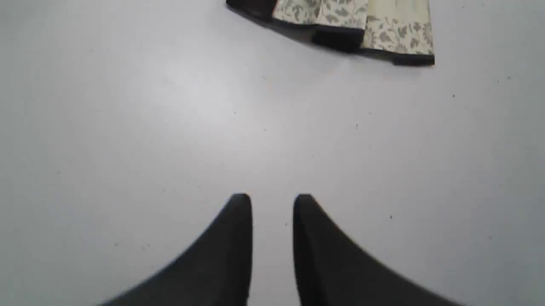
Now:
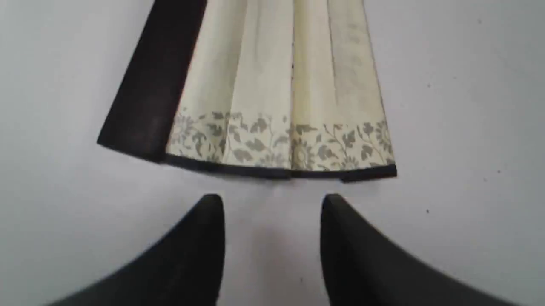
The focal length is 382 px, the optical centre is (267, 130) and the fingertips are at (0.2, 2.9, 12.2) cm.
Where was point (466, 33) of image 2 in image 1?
out of view
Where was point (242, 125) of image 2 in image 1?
out of view
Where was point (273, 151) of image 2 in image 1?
[354, 17]
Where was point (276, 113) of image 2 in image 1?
out of view
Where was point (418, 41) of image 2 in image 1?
out of view
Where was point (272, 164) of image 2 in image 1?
[353, 25]
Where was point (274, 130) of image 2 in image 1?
[357, 3]
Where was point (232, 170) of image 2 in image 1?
[320, 32]
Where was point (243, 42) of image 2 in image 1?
out of view
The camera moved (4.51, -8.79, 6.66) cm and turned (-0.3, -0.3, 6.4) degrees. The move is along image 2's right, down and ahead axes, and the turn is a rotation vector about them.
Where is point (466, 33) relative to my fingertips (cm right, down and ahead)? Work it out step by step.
In image 1: out of view, so can't triangulate
Estimated depth ≈ 23.6 cm
Right of the camera ≈ 12.1 cm
Down from the camera ≈ -5.9 cm
From the fingertips = (right, down, depth) − fingertips = (12.1, -5.9, 23.6) − (0.2, 2.9, 12.2) = (11.9, -8.8, 11.4) cm
Between the fingers? no
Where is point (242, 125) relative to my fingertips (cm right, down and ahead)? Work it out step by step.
In image 1: out of view, so can't triangulate
Estimated depth ≈ 18.0 cm
Right of the camera = (x − centre x) × depth / focal length = (242 − 267) × 18.0 / 382 = -1.2 cm
Down from the camera = (y − centre y) × depth / focal length = (125 − 130) × 18.0 / 382 = -0.2 cm
From the fingertips = (right, down, depth) − fingertips = (-1.2, -0.2, 18.0) − (0.2, 2.9, 12.2) = (-1.4, -3.1, 5.8) cm
Between the fingers? no
